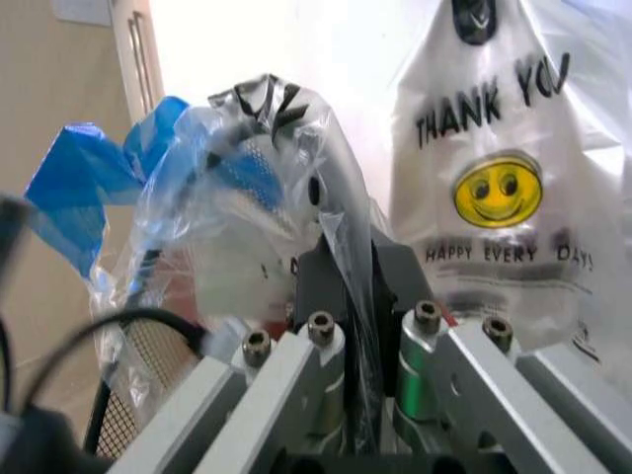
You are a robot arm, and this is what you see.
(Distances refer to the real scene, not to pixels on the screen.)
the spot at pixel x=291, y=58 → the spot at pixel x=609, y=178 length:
48 centimetres.
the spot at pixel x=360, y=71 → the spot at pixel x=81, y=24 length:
185 centimetres.
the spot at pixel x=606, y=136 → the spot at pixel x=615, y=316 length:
14 centimetres.
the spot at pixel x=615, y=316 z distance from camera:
30 centimetres.
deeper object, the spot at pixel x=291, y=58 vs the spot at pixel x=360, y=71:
The spot at pixel x=291, y=58.
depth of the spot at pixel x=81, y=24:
166 centimetres.
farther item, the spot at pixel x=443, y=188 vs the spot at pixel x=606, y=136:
The spot at pixel x=443, y=188.
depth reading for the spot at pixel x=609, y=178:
25 centimetres.
